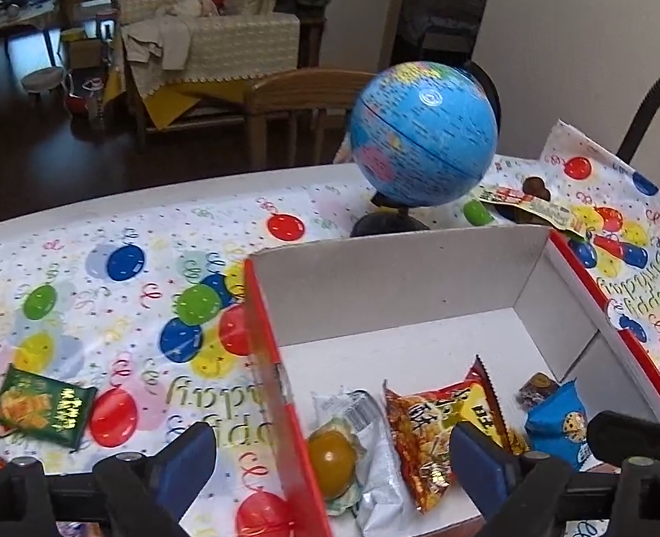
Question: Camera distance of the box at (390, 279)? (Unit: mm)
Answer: 396

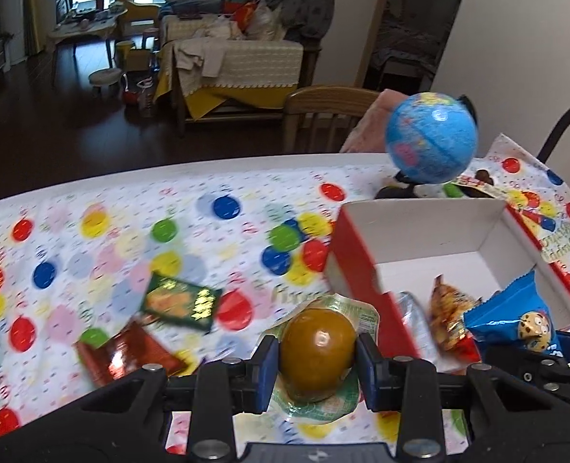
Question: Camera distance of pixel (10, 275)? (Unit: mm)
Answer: 380

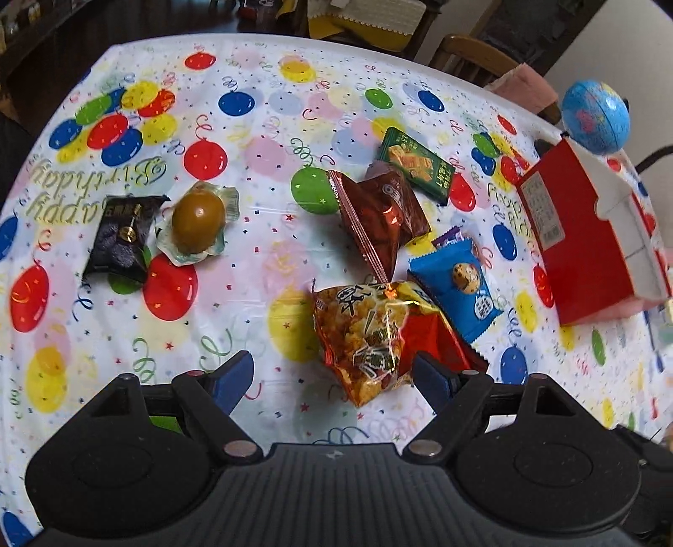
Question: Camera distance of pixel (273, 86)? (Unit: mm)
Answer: 308

